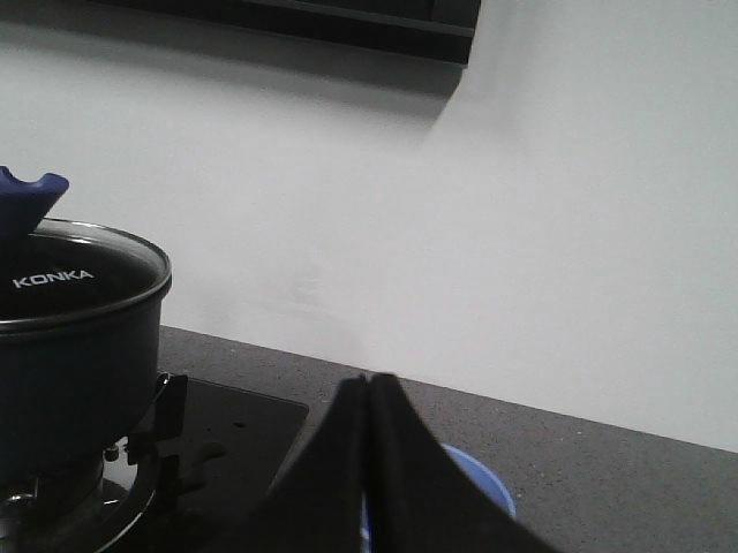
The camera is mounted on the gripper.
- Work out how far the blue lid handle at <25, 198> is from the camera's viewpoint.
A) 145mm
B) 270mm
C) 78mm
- B)
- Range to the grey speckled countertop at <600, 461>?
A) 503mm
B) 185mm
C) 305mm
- A)
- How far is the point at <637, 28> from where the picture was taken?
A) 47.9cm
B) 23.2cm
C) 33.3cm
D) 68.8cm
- A)
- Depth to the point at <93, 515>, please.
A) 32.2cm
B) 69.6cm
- A)
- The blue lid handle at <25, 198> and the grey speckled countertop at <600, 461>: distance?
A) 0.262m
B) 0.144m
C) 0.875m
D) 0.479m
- D)
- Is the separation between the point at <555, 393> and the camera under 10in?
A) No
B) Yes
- A)
